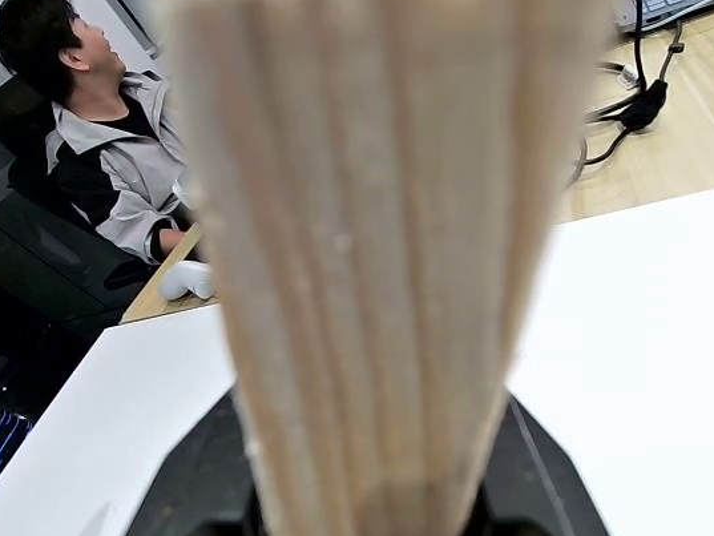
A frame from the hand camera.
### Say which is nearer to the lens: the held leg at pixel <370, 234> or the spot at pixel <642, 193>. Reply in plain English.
From the camera's viewpoint, the closer of the held leg at pixel <370, 234> and the spot at pixel <642, 193> is the held leg at pixel <370, 234>.

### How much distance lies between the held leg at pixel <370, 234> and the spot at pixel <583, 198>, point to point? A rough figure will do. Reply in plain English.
The vector from the held leg at pixel <370, 234> to the spot at pixel <583, 198> has a length of 35 centimeters.

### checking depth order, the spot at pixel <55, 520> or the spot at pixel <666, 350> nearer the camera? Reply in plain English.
In the depth comparison of the spot at pixel <55, 520> and the spot at pixel <666, 350>, the closer one is the spot at pixel <666, 350>.

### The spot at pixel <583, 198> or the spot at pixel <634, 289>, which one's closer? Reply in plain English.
Of the two, the spot at pixel <634, 289> and the spot at pixel <583, 198>, the one nearest the camera is the spot at pixel <634, 289>.

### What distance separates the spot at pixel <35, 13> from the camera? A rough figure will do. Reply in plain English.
From where the picture was taken, the spot at pixel <35, 13> is about 92 centimeters away.

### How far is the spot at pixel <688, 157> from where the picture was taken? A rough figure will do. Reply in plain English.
Along the camera's viewing axis, the spot at pixel <688, 157> is 31 centimeters out.

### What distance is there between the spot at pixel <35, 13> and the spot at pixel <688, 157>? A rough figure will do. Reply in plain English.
As the crow flies, the spot at pixel <35, 13> to the spot at pixel <688, 157> is 120 centimeters.

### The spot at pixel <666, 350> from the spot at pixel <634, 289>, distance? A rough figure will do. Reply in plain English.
Measured point to point, the spot at pixel <666, 350> and the spot at pixel <634, 289> are 5 centimeters apart.

